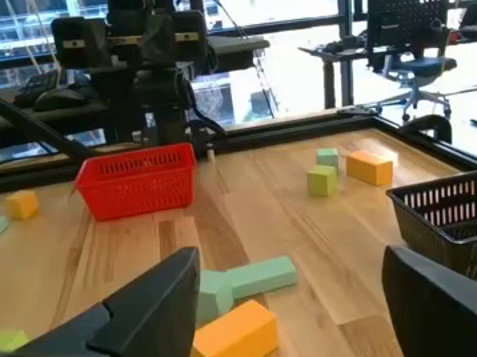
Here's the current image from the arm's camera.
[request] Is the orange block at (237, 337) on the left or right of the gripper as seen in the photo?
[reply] left
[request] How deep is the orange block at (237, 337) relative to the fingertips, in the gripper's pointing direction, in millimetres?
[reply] about 148 millimetres
